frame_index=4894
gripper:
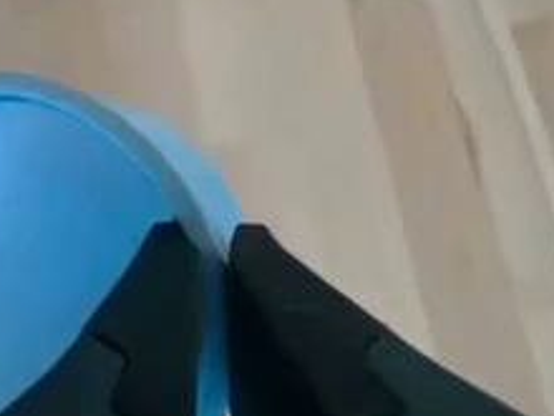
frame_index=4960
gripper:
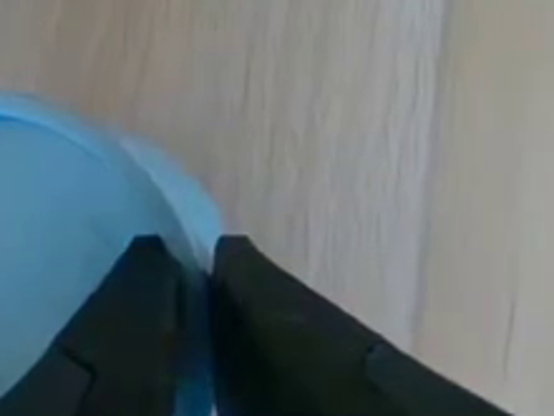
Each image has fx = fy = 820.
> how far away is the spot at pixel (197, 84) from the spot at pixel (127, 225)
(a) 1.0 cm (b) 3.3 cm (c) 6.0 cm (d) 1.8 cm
c
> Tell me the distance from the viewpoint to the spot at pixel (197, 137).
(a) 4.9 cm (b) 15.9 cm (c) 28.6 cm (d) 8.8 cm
b
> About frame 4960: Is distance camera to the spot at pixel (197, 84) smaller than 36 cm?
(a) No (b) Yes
b
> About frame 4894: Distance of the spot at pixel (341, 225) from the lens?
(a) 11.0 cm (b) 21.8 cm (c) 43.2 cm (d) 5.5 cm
c
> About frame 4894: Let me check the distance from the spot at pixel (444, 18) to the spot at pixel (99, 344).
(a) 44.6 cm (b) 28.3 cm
a
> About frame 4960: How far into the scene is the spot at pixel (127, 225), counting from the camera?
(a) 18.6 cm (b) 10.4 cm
b
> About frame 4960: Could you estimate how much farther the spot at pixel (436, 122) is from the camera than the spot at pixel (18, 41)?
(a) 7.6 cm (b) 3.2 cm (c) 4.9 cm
c
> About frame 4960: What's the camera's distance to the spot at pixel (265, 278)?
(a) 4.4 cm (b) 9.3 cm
b
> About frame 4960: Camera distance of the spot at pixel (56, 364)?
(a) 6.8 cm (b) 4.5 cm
a
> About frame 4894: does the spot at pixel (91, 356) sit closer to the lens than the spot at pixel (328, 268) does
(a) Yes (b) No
a
